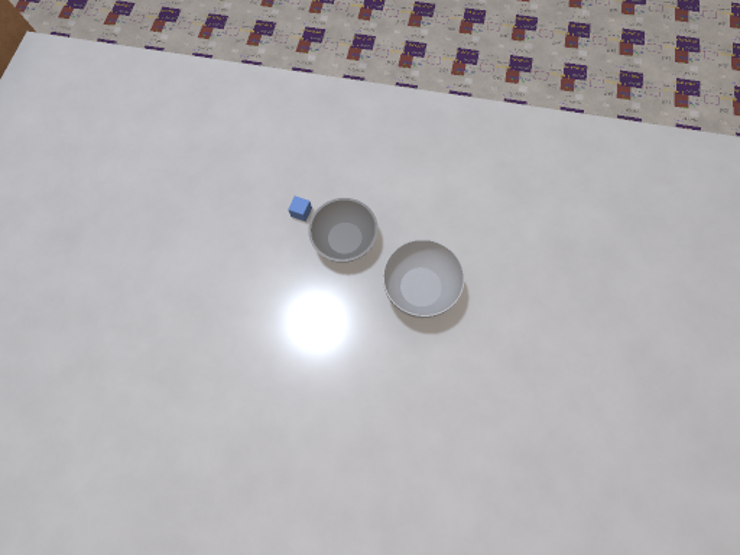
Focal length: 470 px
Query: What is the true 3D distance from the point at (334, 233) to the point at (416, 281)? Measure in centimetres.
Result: 11.5 centimeters
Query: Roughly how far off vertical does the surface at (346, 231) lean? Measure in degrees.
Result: 90°
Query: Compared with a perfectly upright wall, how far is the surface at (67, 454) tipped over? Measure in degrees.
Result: 90°
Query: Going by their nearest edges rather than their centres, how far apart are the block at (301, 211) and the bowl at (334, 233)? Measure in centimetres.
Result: 1.6 centimeters
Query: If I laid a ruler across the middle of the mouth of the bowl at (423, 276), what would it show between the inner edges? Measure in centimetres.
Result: 8.5 centimeters
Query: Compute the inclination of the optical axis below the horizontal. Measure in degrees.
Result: 72°
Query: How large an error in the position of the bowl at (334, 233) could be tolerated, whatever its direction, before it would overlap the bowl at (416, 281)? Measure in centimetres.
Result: 2.6 centimeters
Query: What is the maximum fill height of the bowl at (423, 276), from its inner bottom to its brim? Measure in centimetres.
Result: 3.7 centimeters
